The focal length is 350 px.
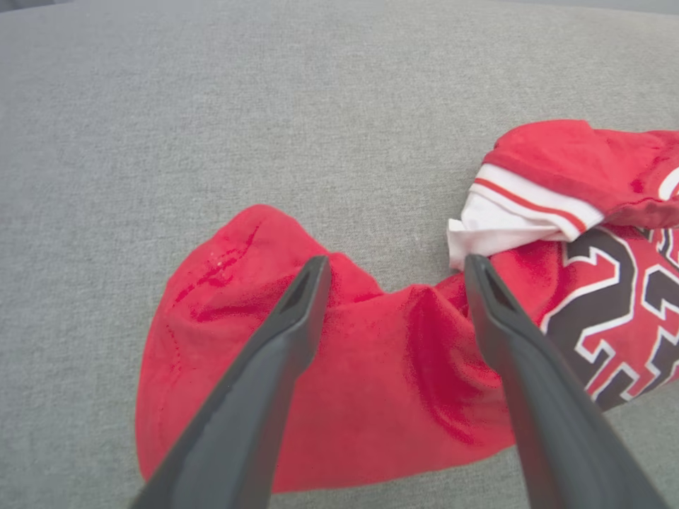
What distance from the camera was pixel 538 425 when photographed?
58 mm

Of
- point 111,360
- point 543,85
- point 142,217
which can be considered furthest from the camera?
point 543,85

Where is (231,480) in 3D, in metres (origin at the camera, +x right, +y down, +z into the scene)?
(-0.017, 0.036, 0.058)

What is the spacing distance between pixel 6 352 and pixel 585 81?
42.3cm

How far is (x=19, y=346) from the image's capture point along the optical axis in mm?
175

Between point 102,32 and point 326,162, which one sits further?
point 102,32

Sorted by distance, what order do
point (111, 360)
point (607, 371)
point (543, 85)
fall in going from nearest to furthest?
point (607, 371) < point (111, 360) < point (543, 85)

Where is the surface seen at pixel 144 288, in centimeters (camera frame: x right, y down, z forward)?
(-9.7, 1.7, 18.5)

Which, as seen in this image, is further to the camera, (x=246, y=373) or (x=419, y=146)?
(x=419, y=146)

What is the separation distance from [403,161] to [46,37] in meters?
0.320

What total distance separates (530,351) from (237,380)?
0.192ft

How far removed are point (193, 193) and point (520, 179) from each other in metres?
0.179

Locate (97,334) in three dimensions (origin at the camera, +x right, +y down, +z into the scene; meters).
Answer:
(-0.114, 0.037, 0.176)

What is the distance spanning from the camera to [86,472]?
0.155m

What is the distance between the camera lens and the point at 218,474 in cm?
5.8

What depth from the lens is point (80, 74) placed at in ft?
0.871

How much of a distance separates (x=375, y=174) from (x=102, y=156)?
6.56 inches

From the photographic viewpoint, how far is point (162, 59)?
0.272 meters

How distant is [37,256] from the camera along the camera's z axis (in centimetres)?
19.4

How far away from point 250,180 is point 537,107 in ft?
0.715

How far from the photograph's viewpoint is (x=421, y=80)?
25.7cm

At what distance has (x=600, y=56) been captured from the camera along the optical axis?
0.286 m

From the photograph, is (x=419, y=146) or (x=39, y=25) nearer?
(x=419, y=146)
